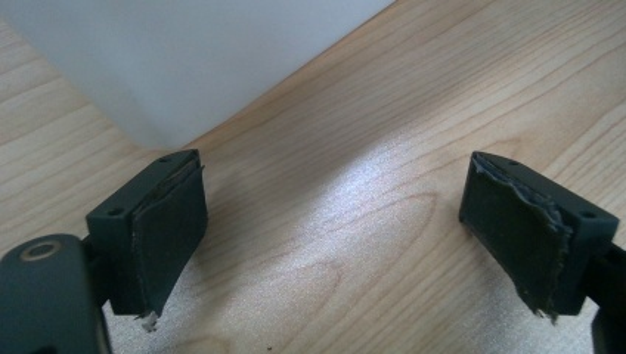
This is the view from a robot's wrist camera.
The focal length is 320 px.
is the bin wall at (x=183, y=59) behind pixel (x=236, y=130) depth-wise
no
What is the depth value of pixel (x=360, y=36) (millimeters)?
Maybe 136 millimeters.
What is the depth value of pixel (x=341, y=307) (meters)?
Around 0.091 meters.
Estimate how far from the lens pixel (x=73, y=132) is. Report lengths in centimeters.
It's 11.2 centimeters away.
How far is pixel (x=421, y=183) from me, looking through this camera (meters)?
Close to 0.108 meters.
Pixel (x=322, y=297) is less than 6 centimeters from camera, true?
no
